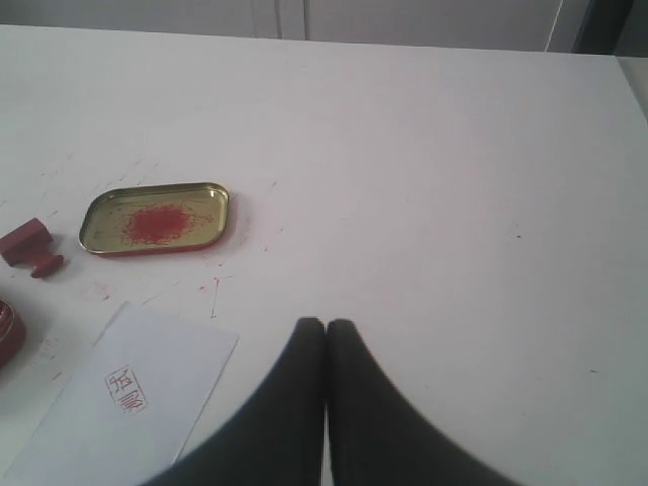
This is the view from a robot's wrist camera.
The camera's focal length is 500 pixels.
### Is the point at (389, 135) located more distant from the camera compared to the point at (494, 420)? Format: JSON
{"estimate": true}

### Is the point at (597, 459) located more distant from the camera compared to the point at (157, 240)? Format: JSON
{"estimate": false}

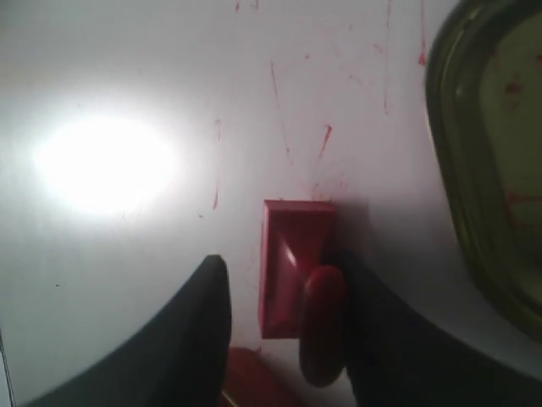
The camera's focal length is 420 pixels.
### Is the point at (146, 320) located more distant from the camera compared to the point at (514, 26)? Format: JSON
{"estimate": true}

